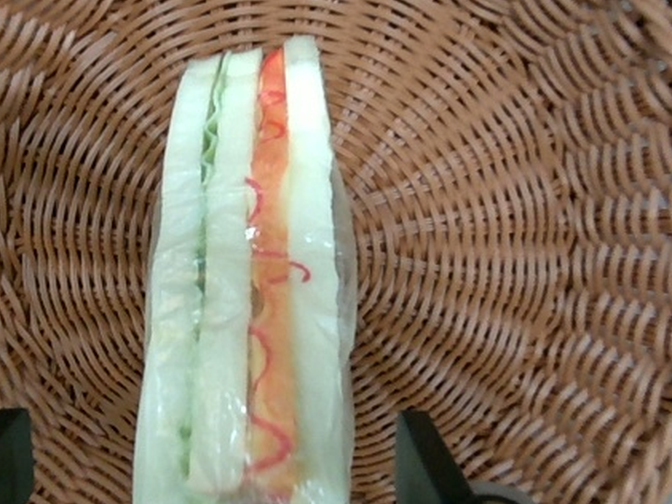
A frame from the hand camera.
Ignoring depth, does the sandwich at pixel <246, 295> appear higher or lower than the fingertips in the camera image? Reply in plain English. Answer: In the camera image, the sandwich at pixel <246, 295> appears higher than the fingertips.
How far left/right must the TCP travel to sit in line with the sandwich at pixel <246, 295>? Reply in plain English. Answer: Taken left-right from the claw, the sandwich at pixel <246, 295> is located 0.8 centimeters right.
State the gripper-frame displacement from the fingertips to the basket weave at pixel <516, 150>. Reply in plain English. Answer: Reaching the basket weave at pixel <516, 150> means the fingers travel 10.4 centimeters right, 6.7 centimeters up and 7.3 centimeters forward.
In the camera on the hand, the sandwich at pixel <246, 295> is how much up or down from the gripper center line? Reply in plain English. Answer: The gripper's vertical error to the sandwich at pixel <246, 295>, expressed in its own frame, is 3.5 centimeters up.
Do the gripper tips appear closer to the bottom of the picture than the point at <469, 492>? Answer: No.
